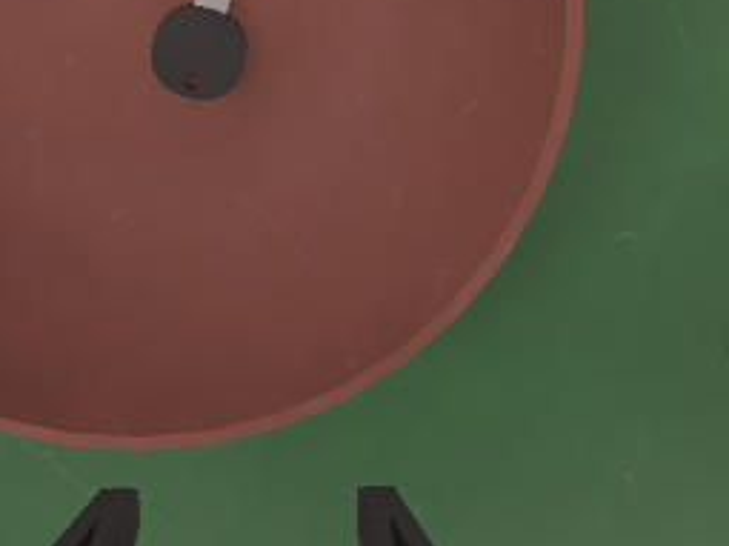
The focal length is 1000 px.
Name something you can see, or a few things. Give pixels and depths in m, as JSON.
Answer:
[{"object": "key", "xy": [207, 18], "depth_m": 0.205}]

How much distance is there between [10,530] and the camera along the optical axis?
260 millimetres

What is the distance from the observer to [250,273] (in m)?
0.22

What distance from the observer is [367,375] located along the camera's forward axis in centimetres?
20.0

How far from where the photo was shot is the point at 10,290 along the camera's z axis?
21.3 centimetres
